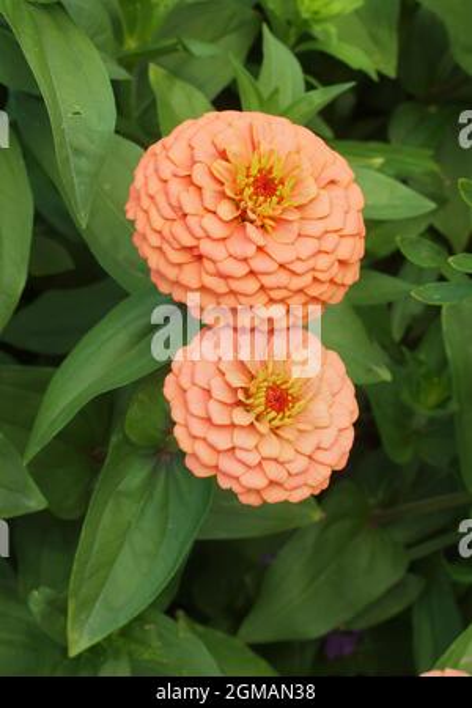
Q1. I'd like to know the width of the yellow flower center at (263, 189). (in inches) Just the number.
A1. 1.1

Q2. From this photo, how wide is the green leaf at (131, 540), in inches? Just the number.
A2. 1.7

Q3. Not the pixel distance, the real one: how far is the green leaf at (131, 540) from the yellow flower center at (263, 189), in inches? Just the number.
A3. 6.0

